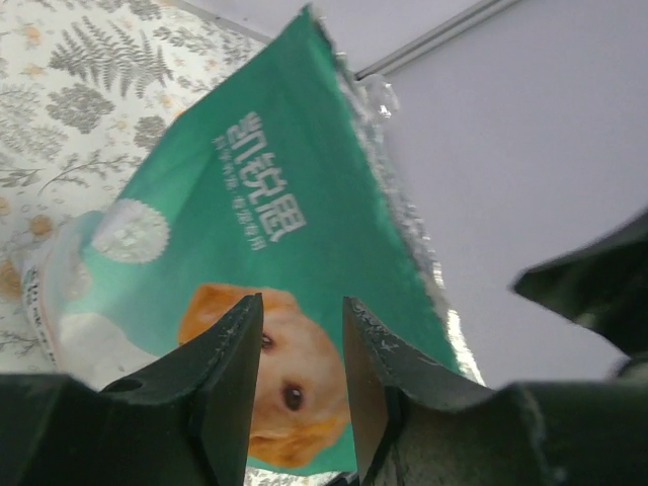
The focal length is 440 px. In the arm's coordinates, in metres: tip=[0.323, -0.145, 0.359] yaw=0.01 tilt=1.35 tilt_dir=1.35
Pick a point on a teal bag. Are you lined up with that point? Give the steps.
Teal bag: pixel (255, 210)
Where the gripper would land if lowered vertically: (75, 355)
Error right in the picture ≈ 0.021 m
Error up in the picture ≈ 0.061 m
Picture right, in the arm's axes = (cos(yaw), sin(yaw)) = (cos(0.01), sin(0.01)) = (1.000, 0.010)
Picture up, in the arm's axes = (-sin(yaw), cos(yaw)) = (-0.010, 1.000)
Move = error right × picture right + error up × picture up = 0.021 × (1.000, 0.010) + 0.061 × (-0.010, 1.000) = (0.020, 0.061) m
New position = tip + move = (0.323, -0.145) + (0.020, 0.061) = (0.343, -0.084) m
Length of the move = √(0.020² + 0.061²) = 0.064 m
Lined up (within 0.02 m)? 0.064 ≥ 0.02, so no
